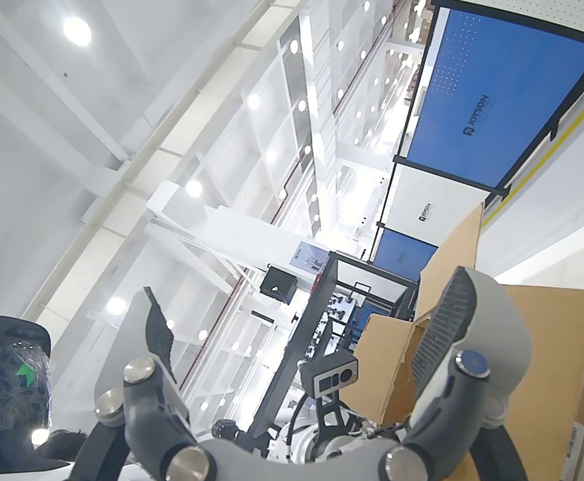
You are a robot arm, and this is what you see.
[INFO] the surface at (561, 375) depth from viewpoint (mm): 257
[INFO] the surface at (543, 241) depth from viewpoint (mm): 1689
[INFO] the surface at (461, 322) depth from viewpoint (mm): 79
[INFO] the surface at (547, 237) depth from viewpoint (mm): 1667
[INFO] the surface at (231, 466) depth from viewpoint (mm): 57
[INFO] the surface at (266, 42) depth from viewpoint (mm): 4284
